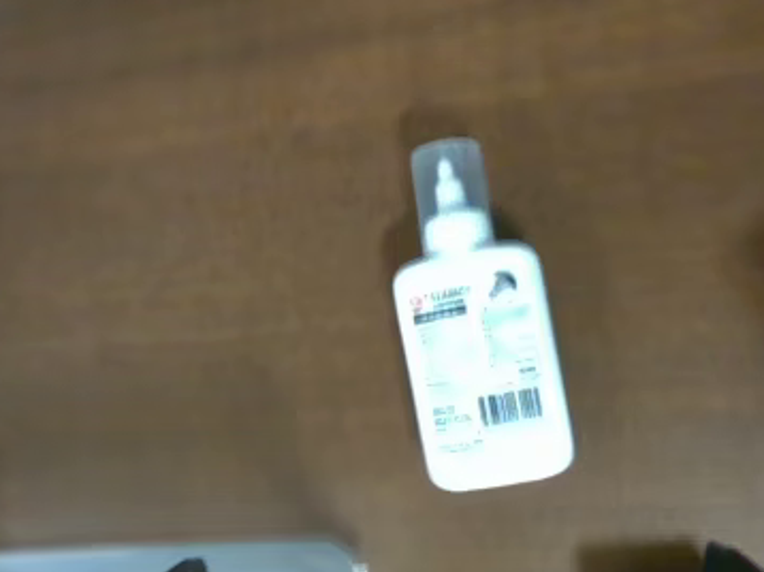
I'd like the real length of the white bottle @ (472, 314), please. 0.149 m.
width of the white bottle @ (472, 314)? 0.061 m.
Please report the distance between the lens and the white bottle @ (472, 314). 0.279 m.
